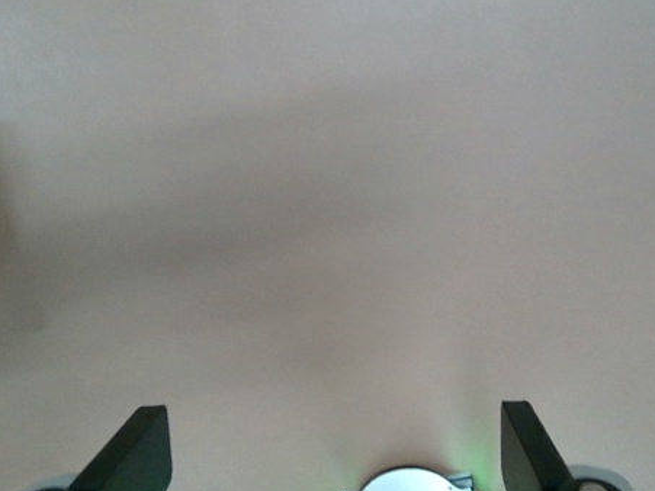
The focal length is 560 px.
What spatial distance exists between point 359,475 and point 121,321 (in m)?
0.376

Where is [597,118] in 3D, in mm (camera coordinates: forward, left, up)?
(577, -292, 137)

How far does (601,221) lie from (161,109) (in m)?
0.507

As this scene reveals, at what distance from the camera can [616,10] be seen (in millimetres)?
534

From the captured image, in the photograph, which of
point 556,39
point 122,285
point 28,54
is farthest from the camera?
point 122,285

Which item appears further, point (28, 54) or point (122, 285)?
point (122, 285)

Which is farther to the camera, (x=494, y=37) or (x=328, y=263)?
(x=328, y=263)

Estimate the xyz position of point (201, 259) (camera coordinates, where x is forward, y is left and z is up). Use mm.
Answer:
(676, 147, -15)

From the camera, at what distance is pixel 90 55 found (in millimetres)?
595

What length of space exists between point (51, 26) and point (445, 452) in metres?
0.692

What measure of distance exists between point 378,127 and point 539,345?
1.112 feet

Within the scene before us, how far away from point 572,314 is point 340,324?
0.930ft

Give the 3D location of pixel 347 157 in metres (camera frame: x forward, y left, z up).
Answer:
(0.615, -0.023, 0.097)

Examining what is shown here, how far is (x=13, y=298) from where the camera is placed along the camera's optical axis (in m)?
0.714

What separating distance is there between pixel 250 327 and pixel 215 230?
0.431 ft

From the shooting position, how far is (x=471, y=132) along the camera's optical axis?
0.594m

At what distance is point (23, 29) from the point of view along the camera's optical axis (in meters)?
0.590

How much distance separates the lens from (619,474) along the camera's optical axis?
0.755 metres

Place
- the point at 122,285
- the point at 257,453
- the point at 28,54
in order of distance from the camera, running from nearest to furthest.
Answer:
the point at 28,54, the point at 122,285, the point at 257,453

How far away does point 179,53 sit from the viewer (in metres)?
0.586

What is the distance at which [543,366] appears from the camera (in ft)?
2.294

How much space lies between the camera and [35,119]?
626mm
